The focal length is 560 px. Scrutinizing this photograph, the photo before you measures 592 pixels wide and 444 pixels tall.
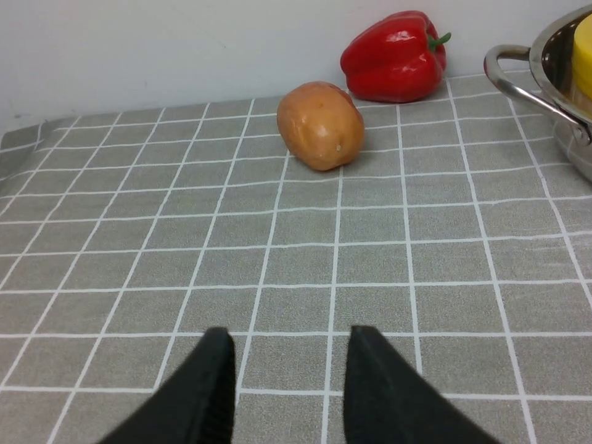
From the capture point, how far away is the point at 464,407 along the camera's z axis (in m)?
0.255

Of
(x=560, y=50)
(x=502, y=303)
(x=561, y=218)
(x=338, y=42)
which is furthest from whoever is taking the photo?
(x=338, y=42)

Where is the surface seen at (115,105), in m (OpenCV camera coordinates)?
(-0.174, -0.112, 0.536)

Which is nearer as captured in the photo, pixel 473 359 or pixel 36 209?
pixel 473 359

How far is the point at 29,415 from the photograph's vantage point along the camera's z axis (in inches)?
11.02

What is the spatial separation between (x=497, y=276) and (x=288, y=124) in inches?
7.01

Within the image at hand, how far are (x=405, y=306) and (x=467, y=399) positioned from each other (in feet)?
0.203

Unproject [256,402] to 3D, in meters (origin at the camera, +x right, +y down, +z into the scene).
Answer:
(-0.019, 0.088, 0.270)

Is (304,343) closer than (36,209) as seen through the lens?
Yes

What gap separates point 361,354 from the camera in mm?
102

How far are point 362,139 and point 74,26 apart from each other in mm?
281

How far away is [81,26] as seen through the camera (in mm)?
488

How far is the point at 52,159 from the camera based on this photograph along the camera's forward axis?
1.577 feet

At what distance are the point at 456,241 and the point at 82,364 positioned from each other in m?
0.227

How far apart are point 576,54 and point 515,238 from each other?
12.1cm

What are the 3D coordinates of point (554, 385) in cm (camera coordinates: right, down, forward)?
(11.8, 7.5, 26.0)

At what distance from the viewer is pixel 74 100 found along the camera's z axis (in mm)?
532

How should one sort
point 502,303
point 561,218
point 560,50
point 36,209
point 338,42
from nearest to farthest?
1. point 502,303
2. point 561,218
3. point 560,50
4. point 36,209
5. point 338,42

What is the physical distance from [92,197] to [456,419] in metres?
0.393

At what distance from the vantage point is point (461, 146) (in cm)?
42.0

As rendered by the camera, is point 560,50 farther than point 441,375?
Yes

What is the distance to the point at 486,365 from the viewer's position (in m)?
0.271

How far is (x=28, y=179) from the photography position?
0.457 m
